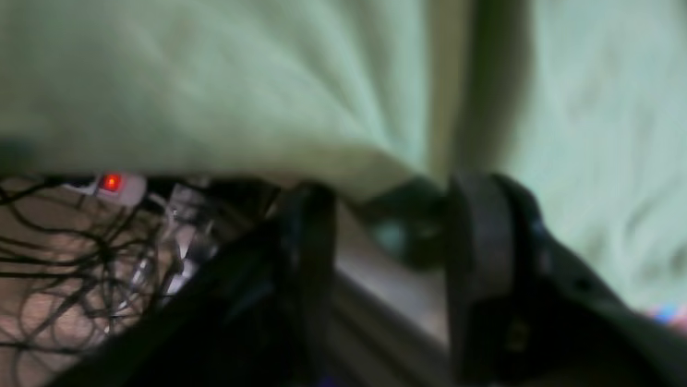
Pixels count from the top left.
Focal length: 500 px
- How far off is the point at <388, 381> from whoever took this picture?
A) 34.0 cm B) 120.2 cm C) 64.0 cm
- A) 34.0 cm
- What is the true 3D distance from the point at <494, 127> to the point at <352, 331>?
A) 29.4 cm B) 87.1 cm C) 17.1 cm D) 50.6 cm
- A) 29.4 cm
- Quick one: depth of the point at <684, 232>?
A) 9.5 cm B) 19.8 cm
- B) 19.8 cm
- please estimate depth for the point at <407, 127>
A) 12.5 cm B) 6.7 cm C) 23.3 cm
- A) 12.5 cm
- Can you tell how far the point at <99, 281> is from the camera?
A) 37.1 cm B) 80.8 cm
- B) 80.8 cm
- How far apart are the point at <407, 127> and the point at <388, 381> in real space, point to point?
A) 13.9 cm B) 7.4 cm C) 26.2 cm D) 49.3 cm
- C) 26.2 cm
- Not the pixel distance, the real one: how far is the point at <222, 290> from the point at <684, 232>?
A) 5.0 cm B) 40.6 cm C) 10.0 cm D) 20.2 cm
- D) 20.2 cm
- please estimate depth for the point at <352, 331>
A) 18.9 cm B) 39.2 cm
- B) 39.2 cm
